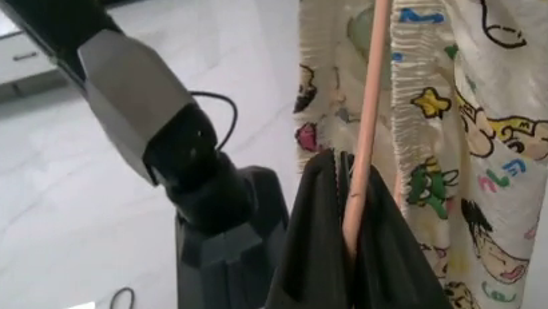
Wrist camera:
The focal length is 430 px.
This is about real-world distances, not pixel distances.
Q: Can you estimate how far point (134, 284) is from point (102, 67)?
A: 119 cm.
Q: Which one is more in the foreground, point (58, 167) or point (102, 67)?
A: Point (102, 67).
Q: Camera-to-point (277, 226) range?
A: 51 cm.
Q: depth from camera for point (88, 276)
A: 152 cm.
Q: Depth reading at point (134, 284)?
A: 143 cm.
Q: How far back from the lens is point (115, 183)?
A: 184 cm.
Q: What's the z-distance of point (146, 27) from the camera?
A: 301 cm.
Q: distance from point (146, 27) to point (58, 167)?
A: 134 cm.
